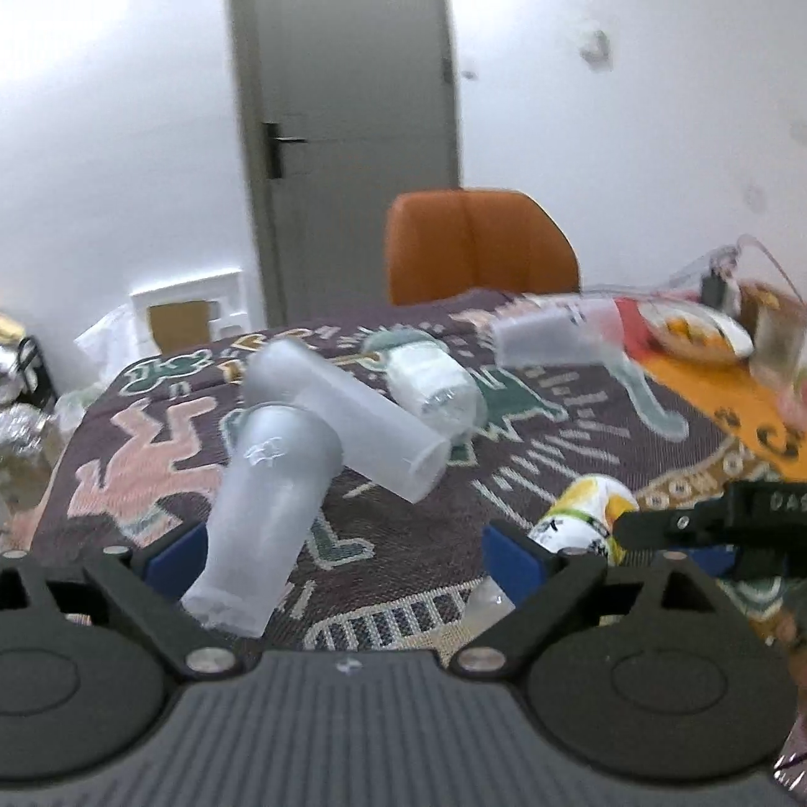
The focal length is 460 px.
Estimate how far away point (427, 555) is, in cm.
30.7
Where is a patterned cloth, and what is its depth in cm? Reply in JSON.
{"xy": [383, 573], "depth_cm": 29.7}
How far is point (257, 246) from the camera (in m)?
1.693
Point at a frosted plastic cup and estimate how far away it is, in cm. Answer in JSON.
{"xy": [284, 466], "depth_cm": 29.9}
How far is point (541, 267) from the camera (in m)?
0.938
